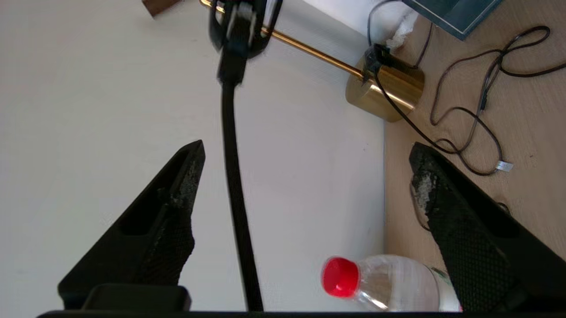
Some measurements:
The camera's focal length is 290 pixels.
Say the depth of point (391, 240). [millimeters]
525 mm.
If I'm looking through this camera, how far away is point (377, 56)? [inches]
22.1 in.
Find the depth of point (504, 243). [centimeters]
7.4 cm.
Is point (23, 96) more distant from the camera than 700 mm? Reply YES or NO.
NO.
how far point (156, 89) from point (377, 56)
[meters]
0.412 m.
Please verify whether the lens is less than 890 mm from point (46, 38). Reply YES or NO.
YES.
